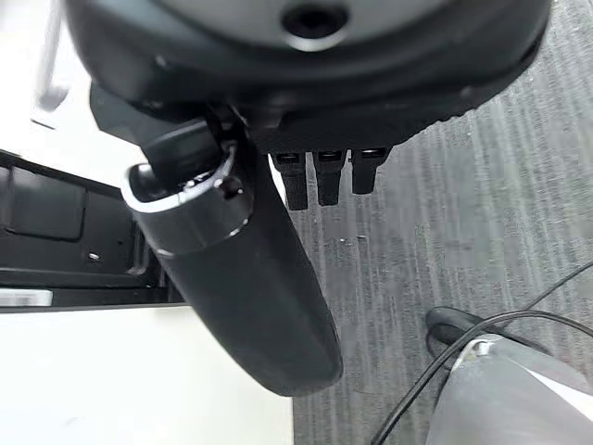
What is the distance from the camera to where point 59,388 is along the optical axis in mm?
261

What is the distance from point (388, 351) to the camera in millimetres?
567

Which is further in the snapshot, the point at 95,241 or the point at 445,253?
the point at 445,253

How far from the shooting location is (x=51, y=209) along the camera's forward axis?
276mm

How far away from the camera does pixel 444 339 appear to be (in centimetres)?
51.2

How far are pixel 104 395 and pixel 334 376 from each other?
0.312 metres

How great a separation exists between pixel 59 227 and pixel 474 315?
0.632 m

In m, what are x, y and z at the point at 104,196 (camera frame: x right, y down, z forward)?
(-0.219, -0.041, 0.321)

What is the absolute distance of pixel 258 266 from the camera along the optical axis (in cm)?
6.7

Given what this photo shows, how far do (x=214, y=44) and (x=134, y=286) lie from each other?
350 millimetres

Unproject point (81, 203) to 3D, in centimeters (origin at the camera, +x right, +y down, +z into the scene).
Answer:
(-22.9, -3.0, 30.0)

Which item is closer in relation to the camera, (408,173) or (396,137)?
(396,137)

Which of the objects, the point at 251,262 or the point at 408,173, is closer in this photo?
the point at 251,262

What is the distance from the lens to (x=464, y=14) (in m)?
0.040

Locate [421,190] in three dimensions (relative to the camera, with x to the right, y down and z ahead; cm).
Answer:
(26.8, -8.8, 59.7)

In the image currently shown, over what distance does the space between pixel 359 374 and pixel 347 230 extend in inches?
12.22

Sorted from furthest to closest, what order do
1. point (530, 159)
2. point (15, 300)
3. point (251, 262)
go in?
point (530, 159) > point (15, 300) > point (251, 262)

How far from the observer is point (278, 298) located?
0.074 meters

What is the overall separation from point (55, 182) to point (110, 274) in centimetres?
10.9

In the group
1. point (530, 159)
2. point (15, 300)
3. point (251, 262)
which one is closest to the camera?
point (251, 262)

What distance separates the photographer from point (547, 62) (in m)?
0.540

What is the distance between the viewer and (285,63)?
0.142ft

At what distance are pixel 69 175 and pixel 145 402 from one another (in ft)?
0.876
